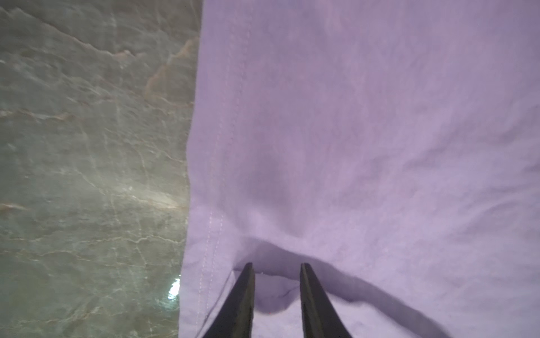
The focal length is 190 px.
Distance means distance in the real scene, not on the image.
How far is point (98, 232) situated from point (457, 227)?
0.22 metres

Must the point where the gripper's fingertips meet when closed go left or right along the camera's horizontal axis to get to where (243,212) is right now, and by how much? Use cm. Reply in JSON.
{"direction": "left", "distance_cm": 1.9}

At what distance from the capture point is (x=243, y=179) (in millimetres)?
106

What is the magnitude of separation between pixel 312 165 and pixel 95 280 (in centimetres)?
16.8

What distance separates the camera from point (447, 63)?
8.5 cm

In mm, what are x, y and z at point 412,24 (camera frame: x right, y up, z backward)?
(60, 58, -81)

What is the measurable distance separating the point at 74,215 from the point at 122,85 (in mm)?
85

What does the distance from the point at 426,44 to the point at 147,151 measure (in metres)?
0.15

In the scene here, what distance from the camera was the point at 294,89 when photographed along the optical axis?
9.1 centimetres

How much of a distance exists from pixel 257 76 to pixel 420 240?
4.94 inches

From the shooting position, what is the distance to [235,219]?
0.376 feet

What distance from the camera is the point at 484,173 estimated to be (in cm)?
9.9

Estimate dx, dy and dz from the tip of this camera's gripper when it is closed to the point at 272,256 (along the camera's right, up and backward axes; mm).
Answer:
(-2, -3, -26)

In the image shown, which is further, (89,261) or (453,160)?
(89,261)

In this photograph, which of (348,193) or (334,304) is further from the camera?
(334,304)

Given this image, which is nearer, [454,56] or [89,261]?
[454,56]

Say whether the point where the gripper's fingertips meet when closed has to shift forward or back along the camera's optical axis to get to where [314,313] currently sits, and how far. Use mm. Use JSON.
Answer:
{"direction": "back", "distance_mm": 31}

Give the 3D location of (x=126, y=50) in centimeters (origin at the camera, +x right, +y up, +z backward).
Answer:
(-7.1, 5.2, -9.0)

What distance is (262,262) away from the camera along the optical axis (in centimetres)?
12.3

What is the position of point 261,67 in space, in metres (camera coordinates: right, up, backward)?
(-0.006, 0.044, -0.089)

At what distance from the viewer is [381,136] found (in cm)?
9.5

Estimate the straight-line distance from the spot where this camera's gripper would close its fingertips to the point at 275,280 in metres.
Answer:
0.04

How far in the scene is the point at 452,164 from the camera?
98 mm

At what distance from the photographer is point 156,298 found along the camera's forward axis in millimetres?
136

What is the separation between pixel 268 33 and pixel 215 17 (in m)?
0.03
